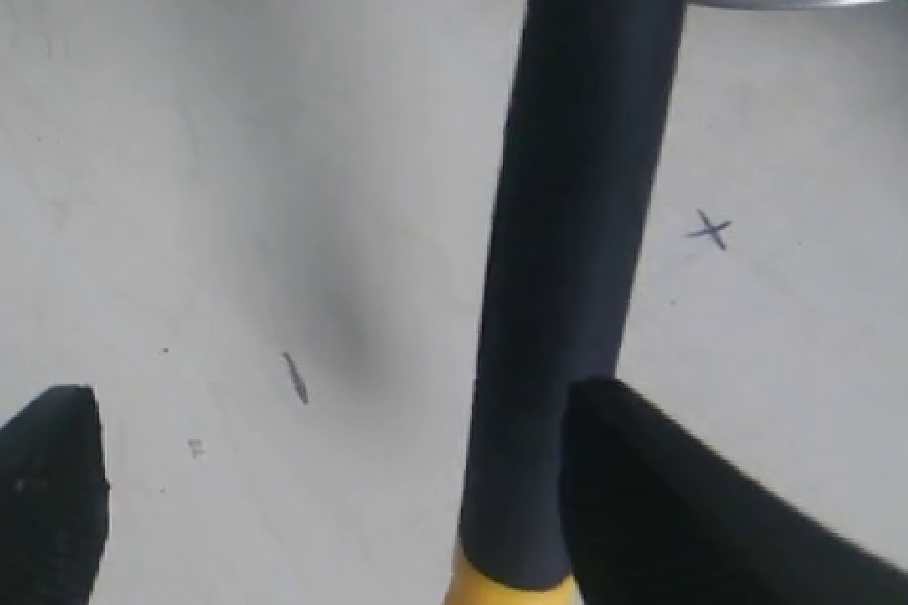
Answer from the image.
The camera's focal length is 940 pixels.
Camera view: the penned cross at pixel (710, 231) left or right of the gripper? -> right
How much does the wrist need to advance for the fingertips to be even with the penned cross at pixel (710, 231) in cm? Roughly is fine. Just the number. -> 9
